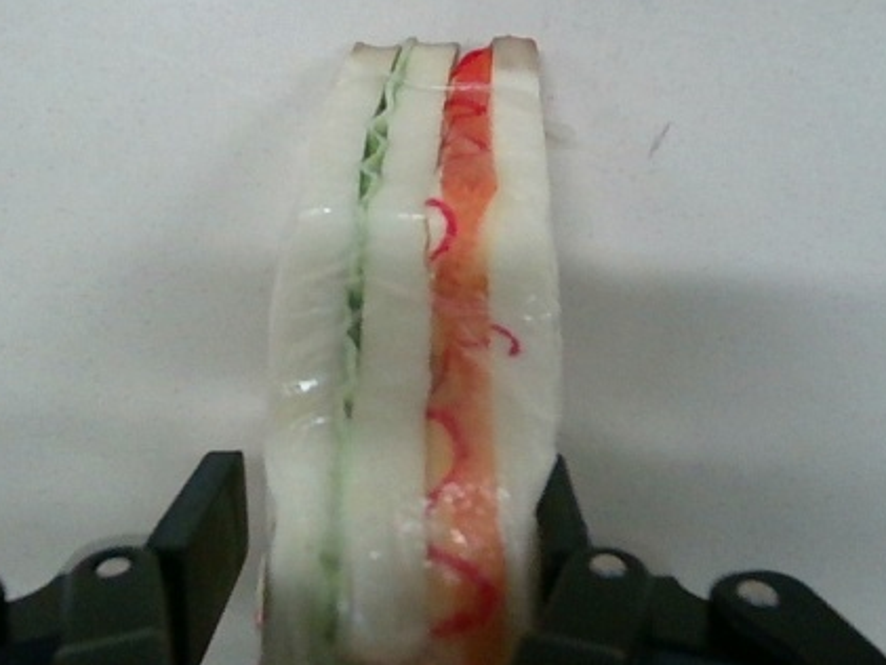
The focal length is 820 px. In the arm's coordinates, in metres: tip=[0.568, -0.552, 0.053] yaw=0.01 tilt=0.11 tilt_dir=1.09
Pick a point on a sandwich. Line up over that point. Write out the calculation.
Sandwich: at (413, 386)
Spot straight below the gripper: (389, 489)
Offset right in the image ≈ 0.005 m
Offset up in the image ≈ 0.027 m
Image right, in the arm's axes = (cos(yaw), sin(yaw)) = (cos(0.01), sin(0.01)) = (1.000, 0.010)
Image up, in the arm's axes = (-sin(yaw), cos(yaw)) = (-0.010, 1.000)
Move = offset right × image right + offset up × image up = 0.005 × (1.000, 0.010) + 0.027 × (-0.010, 1.000) = (0.005, 0.027) m
New position = tip + move = (0.568, -0.552) + (0.005, 0.027) = (0.573, -0.525) m
Length of the move = √(0.005² + 0.027²) = 0.027 m
Lined up already (within 0.02 m)? 0.027 ≥ 0.02, so no
